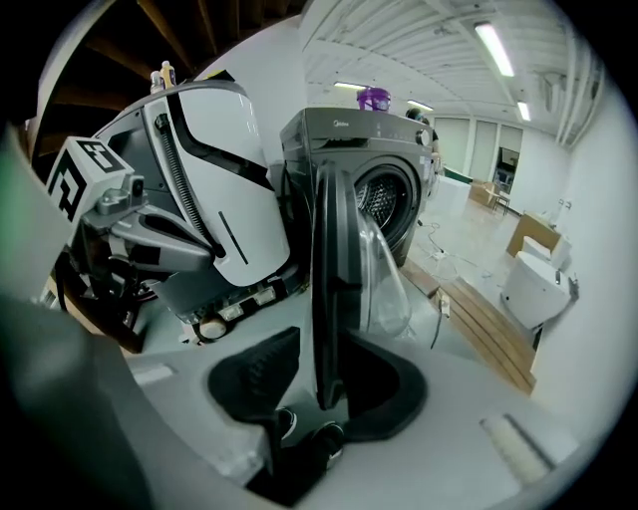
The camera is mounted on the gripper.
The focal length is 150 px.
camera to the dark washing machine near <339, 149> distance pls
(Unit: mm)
397
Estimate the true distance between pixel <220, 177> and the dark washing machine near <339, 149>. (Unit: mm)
384
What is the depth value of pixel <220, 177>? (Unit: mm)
402
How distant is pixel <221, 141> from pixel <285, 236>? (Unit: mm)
479
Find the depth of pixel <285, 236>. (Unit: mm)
733
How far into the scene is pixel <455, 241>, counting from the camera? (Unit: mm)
1609
